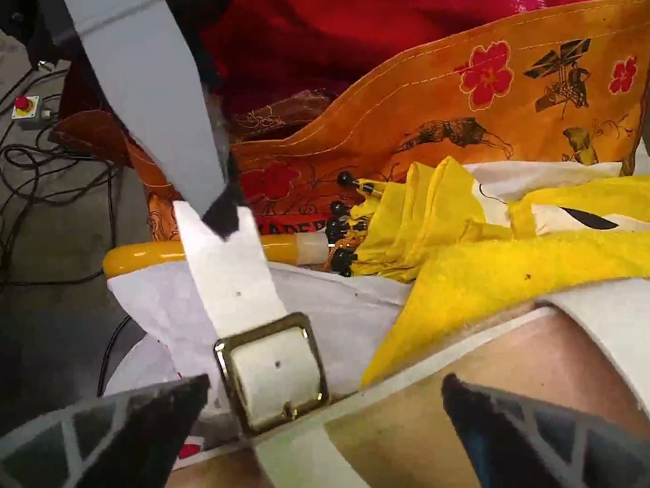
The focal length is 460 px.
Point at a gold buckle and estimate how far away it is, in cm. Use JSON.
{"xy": [295, 321], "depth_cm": 12.2}
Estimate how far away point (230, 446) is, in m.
0.149
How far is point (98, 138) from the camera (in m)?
0.263
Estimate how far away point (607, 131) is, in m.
0.314
